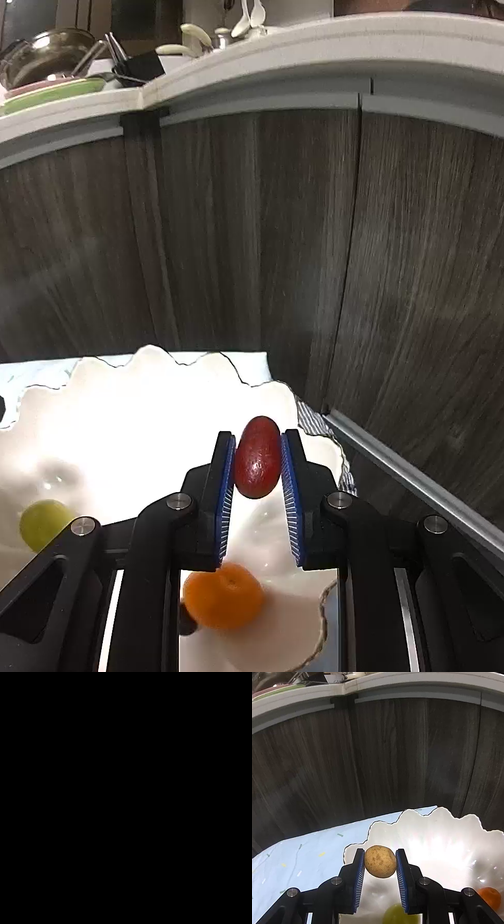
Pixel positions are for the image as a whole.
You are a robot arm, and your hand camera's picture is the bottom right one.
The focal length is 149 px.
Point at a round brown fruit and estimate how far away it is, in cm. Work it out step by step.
Position in the image: (380, 861)
Edges: (380, 845), (380, 878)
Size in the image = 878 - 845 = 33 px
Physical size ≈ 2.5 cm
Distance = focal length · physical size / size in the image = 149 · 2.5 / 33 = 11.3 cm
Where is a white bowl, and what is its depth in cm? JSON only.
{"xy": [501, 842], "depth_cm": 18.7}
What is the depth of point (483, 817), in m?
0.312
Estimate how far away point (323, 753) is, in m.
0.395
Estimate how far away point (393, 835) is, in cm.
24.8
